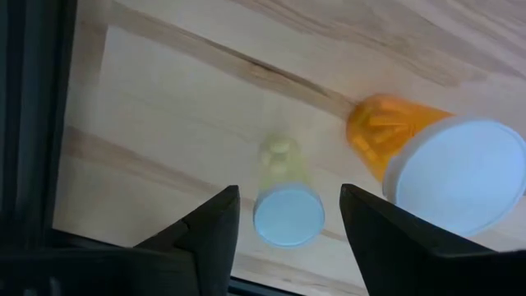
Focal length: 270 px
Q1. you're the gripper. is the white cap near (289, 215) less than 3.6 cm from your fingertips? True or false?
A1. true

